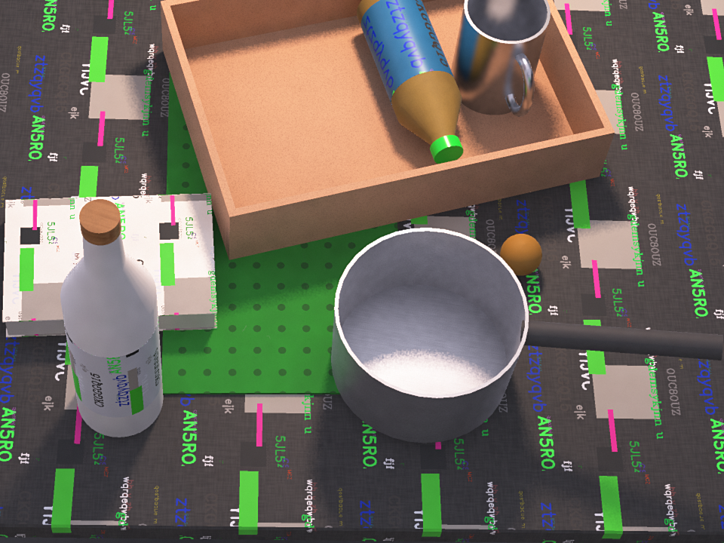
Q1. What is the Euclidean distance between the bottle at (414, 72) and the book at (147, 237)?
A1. That's roughly 31 cm.

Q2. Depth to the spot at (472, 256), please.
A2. Estimated at 148 cm.

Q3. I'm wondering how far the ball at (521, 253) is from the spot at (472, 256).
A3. Approximately 7 cm.

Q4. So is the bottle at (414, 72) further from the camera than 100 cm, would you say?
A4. Yep

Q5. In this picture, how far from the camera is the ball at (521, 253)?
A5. I'd say 153 cm.

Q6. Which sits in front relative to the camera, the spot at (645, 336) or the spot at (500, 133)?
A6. The spot at (645, 336) is in front.

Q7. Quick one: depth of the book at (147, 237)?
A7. Somewhere near 152 cm.

